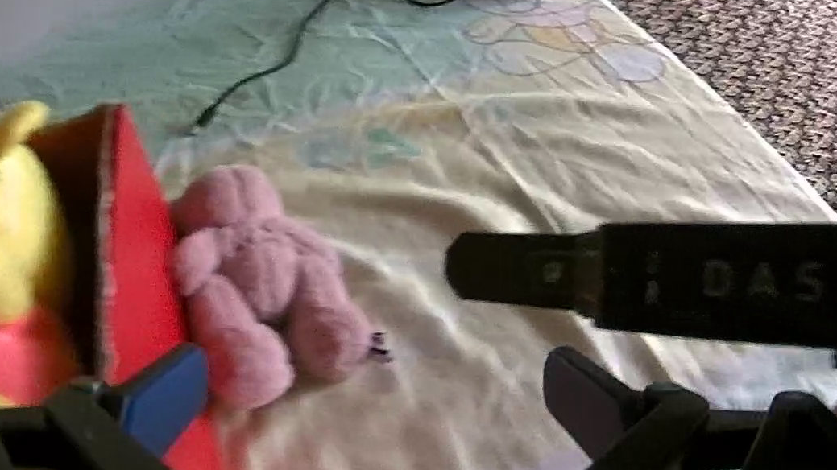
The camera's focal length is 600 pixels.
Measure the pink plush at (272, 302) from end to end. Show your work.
Actual size ≈ 12.9 cm
Endpoints: (224, 167), (301, 382)
Size in pixels = √((301 − 224)² + (382 − 167)²) = 228 px
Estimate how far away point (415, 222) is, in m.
0.373
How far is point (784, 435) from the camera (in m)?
0.072
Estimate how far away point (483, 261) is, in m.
0.155
